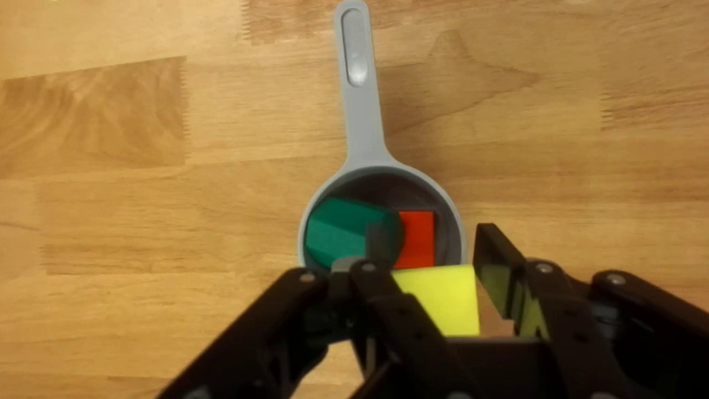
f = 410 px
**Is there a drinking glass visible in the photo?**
No, there is no drinking glass visible in the photo.

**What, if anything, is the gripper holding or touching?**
The gripper appears to be holding a yellow block.

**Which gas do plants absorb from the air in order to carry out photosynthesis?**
Plants absorb carbon dioxide from the air for photosynthesis.

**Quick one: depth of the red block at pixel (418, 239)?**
Somewhere near 21.6 cm.

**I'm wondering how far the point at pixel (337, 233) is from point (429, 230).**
About 5.0 cm, straight-line.

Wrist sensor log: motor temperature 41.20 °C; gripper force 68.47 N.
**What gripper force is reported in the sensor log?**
68.47 N

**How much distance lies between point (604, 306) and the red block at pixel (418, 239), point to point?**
Estimated: 10.8 cm.

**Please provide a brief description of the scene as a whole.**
The photo looks down on a light wooden surface made of joined planks, on which a grey pan-like container with a long handle rests. Several brightly coloured objects are visible, some of them inside the container, and dark mechanical fingers extend in from the bottom of the view.

